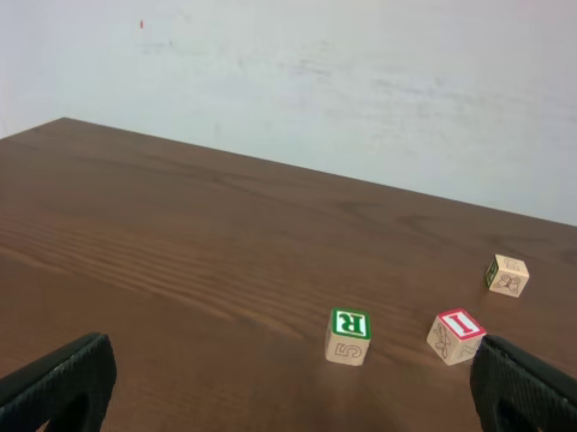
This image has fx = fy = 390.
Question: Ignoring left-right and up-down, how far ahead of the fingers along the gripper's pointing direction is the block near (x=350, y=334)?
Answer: The block near (x=350, y=334) is 15.5 cm ahead.

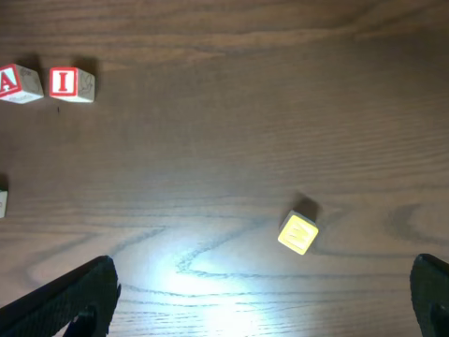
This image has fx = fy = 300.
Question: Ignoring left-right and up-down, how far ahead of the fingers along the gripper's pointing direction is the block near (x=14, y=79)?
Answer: The block near (x=14, y=79) is 24.7 cm ahead.

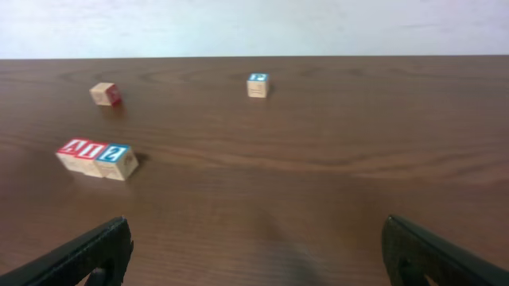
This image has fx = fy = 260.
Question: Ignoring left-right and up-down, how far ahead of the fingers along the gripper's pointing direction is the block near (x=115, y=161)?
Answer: The block near (x=115, y=161) is 18.1 cm ahead.

